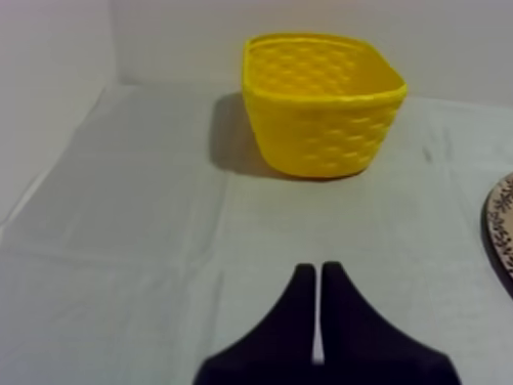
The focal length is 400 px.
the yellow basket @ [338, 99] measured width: 16.9 centimetres.
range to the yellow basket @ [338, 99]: 39.2 centimetres.
